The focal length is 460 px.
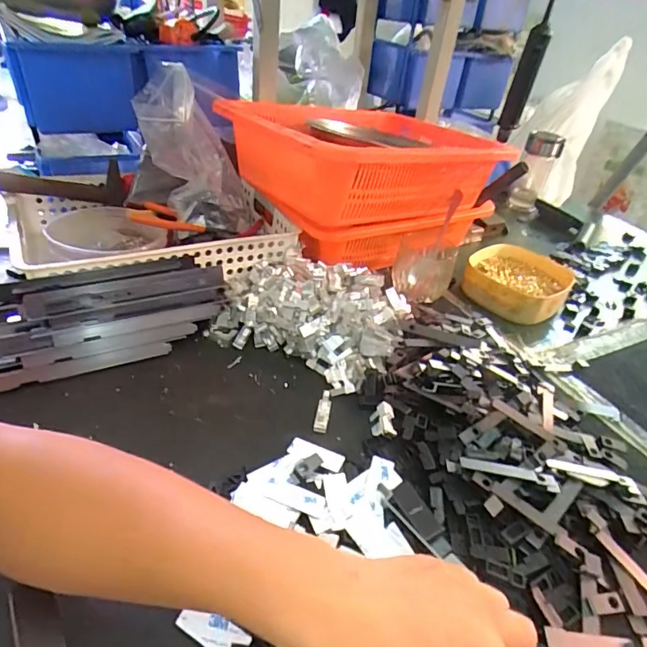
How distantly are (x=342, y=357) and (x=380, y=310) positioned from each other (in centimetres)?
7.4

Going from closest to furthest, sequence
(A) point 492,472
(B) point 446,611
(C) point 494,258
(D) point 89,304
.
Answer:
1. (B) point 446,611
2. (A) point 492,472
3. (D) point 89,304
4. (C) point 494,258

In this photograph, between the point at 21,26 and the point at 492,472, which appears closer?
the point at 492,472

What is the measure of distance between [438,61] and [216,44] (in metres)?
0.415

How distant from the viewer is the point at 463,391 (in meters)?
0.495

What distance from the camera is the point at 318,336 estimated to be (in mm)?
520

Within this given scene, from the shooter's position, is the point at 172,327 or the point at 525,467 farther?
the point at 172,327

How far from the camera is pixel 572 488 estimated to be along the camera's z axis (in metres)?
0.417

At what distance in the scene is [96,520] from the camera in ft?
0.860

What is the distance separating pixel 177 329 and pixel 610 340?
577mm

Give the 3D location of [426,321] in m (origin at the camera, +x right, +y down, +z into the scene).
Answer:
(0.129, -0.002, 0.578)

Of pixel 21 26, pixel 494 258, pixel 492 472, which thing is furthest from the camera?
pixel 494 258

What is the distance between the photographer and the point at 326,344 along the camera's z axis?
0.513 m

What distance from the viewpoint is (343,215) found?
1.884 ft

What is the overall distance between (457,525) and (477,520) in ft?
0.057

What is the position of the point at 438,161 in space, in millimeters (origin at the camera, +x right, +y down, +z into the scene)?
(146, -206, 588)

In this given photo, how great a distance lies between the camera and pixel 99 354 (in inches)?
19.12

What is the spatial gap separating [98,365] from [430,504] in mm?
355

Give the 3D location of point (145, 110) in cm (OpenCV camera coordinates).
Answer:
(-21.2, -25.4, 55.3)

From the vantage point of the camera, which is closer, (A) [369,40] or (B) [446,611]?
(B) [446,611]

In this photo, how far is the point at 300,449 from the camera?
16.84 inches

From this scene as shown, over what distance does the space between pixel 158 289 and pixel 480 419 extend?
1.225ft

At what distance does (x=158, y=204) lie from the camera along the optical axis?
667 mm
